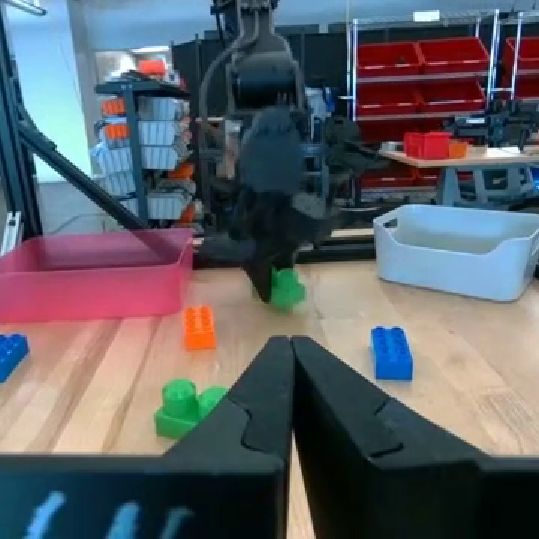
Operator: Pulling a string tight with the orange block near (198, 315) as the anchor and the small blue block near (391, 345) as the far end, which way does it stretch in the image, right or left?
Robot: Right
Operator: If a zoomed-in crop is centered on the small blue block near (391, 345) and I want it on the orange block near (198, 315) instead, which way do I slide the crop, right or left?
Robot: Left
